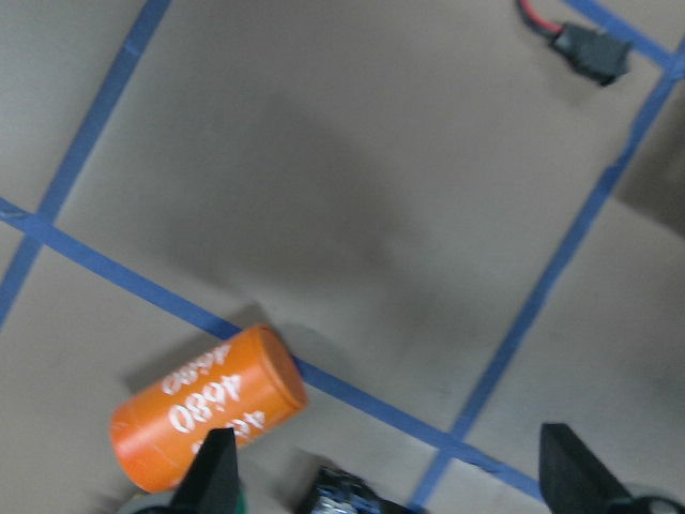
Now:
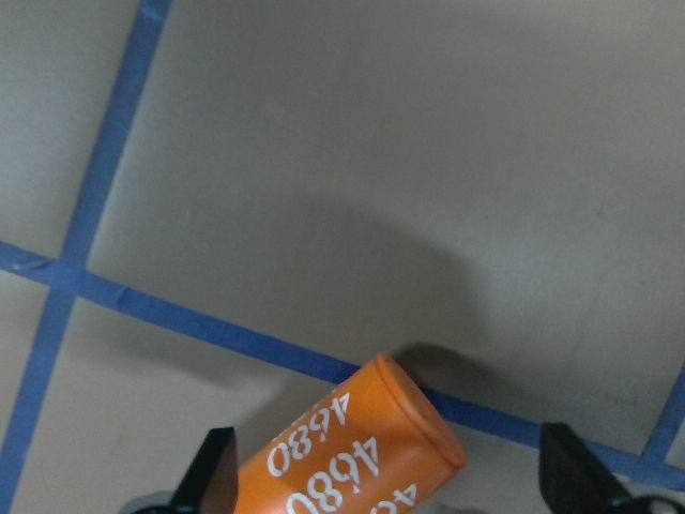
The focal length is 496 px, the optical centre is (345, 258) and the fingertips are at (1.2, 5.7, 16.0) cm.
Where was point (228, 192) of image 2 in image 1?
[169, 187]
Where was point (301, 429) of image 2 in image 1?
[190, 365]
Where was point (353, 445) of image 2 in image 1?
[222, 378]
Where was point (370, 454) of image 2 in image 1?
[234, 386]
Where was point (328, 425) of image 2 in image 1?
[209, 363]
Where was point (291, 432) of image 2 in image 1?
[183, 366]
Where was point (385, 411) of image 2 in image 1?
[250, 359]
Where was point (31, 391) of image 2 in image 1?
out of view
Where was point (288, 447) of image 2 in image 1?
[179, 375]
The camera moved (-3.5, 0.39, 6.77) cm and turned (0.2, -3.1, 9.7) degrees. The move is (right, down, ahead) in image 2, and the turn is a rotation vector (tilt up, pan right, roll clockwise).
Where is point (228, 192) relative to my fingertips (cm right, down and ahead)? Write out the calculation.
Same point in image 1: (169, 187)
Lens distortion: small
Corrected for the turn = (169, 187) rotated by (-0.2, 3.1, -9.7) degrees = (190, 218)
Parallax in x = 190 − 228 = -38 px
Pixels from centre = 190 − 345 = -155 px
Depth = (focal length × move right − pixels from centre × move ahead) ÷ parallax = (496 × (-3.5) − (-155) × 6.77) ÷ (-38) = (-1736 − (-1049.35)) ÷ (-38) = -686.65 ÷ (-38) = 18.1 cm
Right of the camera = (x − centre x) × depth ÷ focal length = (228 − 345) × 18.1 ÷ 496 = -4.3 cm
Down from the camera = (y − centre y) × depth ÷ focal length = (192 − 258) × 18.1 ÷ 496 = -2.4 cm
From the fingertips = (right, down, depth) − fingertips = (-4.3, -2.4, 18.1) − (1.2, 5.7, 16.0) = (-5.5, -8.1, 2.1) cm
If I closed now, would that point be between the fingertips? no
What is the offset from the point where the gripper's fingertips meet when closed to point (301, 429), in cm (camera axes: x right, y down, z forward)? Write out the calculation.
Same point in image 1: (190, 365)
Lens distortion: small
Corrected for the turn = (190, 365) rotated by (-0.2, 3.1, -9.7) degrees = (239, 387)
Parallax in x = 239 − 301 = -62 px
Pixels from centre = 239 − 345 = -106 px
Depth = (focal length × move right − pixels from centre × move ahead) ÷ parallax = (496 × (-3.5) − (-106) × 6.77) ÷ (-62) = (-1736 − (-717.62)) ÷ (-62) = -1018.38 ÷ (-62) = 16.4 cm
Right of the camera = (x − centre x) × depth ÷ focal length = (301 − 345) × 16.4 ÷ 496 = -1.5 cm
Down from the camera = (y − centre y) × depth ÷ focal length = (429 − 258) × 16.4 ÷ 496 = 5.7 cm
From the fingertips = (right, down, depth) − fingertips = (-1.5, 5.7, 16.4) − (1.2, 5.7, 16.0) = (-2.7, 0.0, 0.4) cm
If I closed now, would that point be between the fingertips? maybe
